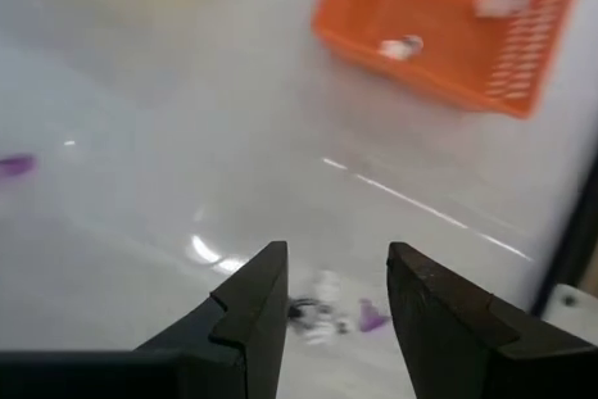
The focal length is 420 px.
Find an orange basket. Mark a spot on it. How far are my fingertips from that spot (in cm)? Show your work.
Where the fingertips would meet: pixel (349, 266), depth ≈ 10.9 cm
Orange basket: pixel (480, 60), depth ≈ 31.8 cm
Forward = object depth - fingertip depth = 31.8 - 10.9 = 20.9 cm
Right of the fingertips ≈ 12.0 cm
Down from the fingertips ≈ -12.1 cm
Straight-line distance = √(forward² + right² + down²) = √(20.9² + 12.0² + (-12.1)²) = 27.0 cm
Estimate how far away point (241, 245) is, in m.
0.307
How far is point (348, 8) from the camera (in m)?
0.311
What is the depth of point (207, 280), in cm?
30.4
